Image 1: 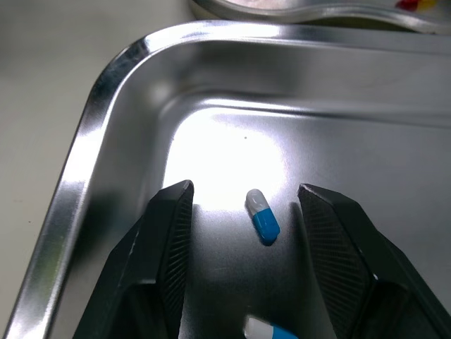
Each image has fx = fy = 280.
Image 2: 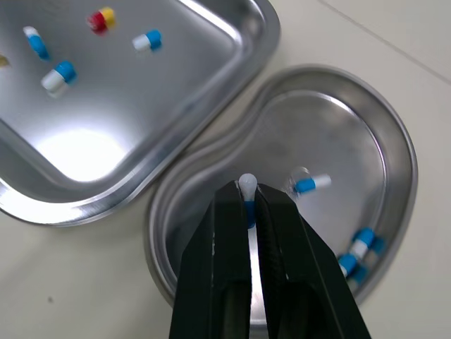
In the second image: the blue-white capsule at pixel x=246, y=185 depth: 4.0 inches.
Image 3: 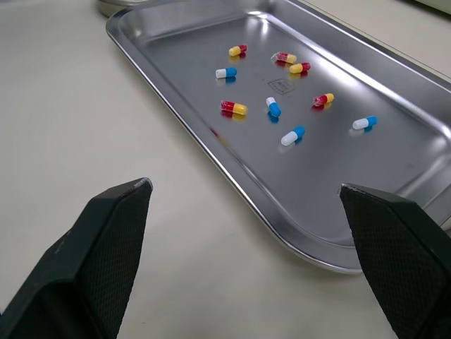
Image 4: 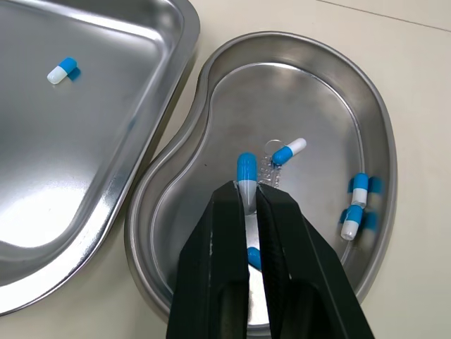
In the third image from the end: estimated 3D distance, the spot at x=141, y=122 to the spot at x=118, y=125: 0.6 inches.
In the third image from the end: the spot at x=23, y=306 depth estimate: 5.1 inches.
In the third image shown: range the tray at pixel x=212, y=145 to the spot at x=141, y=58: 4.2 inches.
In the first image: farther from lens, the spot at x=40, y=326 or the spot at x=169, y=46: The spot at x=169, y=46.
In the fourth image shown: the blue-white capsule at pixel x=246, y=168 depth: 4.7 inches.
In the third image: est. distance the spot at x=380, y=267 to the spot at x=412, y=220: 0.7 inches.
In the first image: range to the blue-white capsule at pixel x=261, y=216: 4.1 inches.
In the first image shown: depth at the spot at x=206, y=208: 4.3 inches.
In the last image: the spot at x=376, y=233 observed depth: 5.0 inches.
